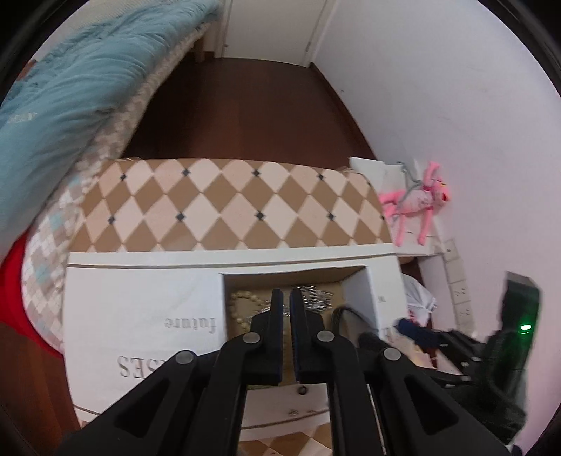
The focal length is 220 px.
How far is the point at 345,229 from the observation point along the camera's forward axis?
354 millimetres

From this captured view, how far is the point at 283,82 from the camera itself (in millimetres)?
1384

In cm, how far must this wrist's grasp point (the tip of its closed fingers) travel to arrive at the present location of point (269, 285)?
14.1

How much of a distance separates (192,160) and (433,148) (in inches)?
35.76

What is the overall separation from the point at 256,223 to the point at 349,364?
0.27 metres

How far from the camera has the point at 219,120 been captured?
1.03 meters

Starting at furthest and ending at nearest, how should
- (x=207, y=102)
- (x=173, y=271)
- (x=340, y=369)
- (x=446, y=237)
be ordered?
1. (x=207, y=102)
2. (x=446, y=237)
3. (x=173, y=271)
4. (x=340, y=369)

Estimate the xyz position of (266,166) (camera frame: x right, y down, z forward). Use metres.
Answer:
(-0.028, -0.127, 0.367)

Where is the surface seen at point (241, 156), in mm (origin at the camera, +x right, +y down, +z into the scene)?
(-194, -387, 955)

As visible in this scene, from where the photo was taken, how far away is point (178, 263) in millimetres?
264

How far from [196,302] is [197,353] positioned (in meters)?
0.07

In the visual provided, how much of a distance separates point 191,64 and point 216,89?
625 mm

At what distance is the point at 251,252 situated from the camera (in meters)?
0.30

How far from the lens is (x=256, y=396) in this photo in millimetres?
217

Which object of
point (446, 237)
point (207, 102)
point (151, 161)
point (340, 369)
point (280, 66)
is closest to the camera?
point (340, 369)

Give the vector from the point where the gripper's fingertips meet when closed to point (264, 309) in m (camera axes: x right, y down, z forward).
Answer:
(-0.023, 0.057, 0.135)

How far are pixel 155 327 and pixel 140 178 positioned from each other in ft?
0.79

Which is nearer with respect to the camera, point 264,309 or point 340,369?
point 340,369

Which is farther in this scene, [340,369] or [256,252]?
[256,252]

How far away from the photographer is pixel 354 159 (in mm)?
822

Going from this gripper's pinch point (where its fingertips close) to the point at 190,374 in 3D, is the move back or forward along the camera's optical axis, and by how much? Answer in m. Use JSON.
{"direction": "back", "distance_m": 0.073}

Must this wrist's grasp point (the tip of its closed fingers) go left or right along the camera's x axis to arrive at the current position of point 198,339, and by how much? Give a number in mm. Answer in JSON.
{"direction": "left", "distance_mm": 104}

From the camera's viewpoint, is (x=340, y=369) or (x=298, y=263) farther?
(x=298, y=263)

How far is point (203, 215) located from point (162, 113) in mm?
1118

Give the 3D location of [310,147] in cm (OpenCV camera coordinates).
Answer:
(15.4, -49.7, 110.0)

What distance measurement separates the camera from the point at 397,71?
74.8 centimetres

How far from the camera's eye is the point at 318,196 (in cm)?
36.8
